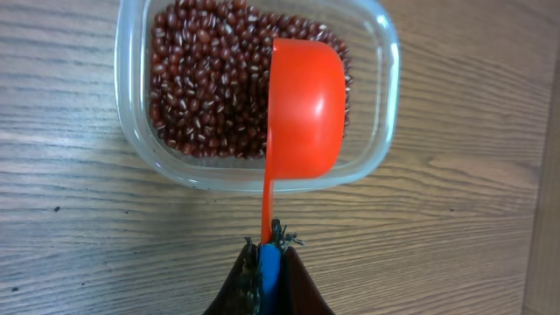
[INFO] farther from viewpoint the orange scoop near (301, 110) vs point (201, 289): Point (201, 289)
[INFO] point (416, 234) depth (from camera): 12 in
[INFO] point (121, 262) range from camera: 8 in
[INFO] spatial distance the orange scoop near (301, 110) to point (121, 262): 7 in
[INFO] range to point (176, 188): 8 in
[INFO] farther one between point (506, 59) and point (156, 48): Point (506, 59)
